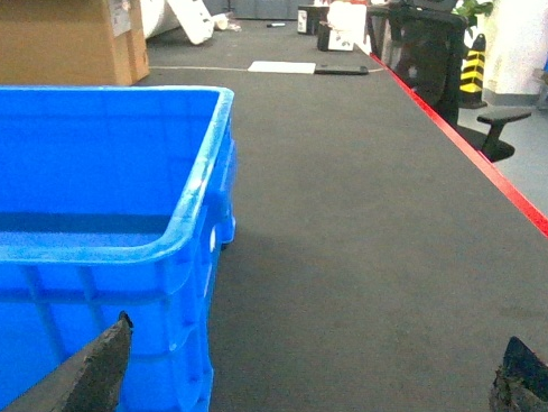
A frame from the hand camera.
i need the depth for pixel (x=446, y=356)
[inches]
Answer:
16 in
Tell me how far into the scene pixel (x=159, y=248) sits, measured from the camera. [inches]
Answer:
9 in
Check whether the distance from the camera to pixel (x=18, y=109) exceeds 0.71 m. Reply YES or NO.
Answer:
NO
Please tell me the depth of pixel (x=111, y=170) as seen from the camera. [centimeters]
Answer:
55 cm
